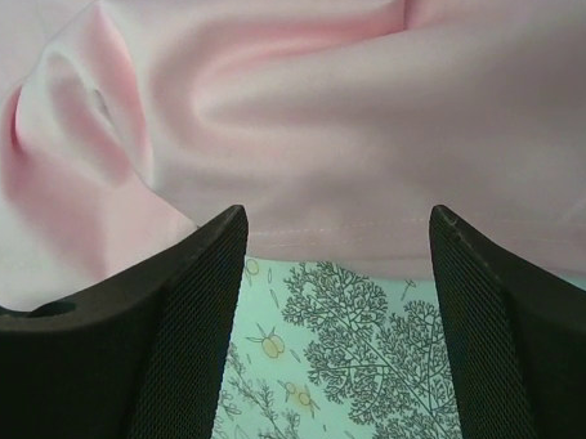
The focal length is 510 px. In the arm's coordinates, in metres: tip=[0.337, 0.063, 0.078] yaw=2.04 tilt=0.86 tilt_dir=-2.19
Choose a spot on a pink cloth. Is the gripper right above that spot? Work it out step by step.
Pink cloth: at (339, 36)
Going straight down, the gripper lands at: (416, 180)
Gap right in the picture ~ -0.021 m
Gap up in the picture ~ 0.056 m
Picture right, in the arm's axes = (cos(yaw), sin(yaw)) = (cos(2.04), sin(2.04)) = (-0.452, 0.892)
Picture up, in the arm's axes = (-sin(yaw), cos(yaw)) = (-0.892, -0.452)
Move = gap right * picture right + gap up * picture up = -0.021 * (-0.452, 0.892) + 0.056 * (-0.892, -0.452) = (-0.040, -0.044) m
New position = tip + move = (0.337, 0.063) + (-0.040, -0.044) = (0.297, 0.019) m
Length of the move = sqrt((-0.040)**2 + (-0.044)**2) = 0.059 m
Lined up (within 0.02 m)? 0.059 >= 0.02, so no
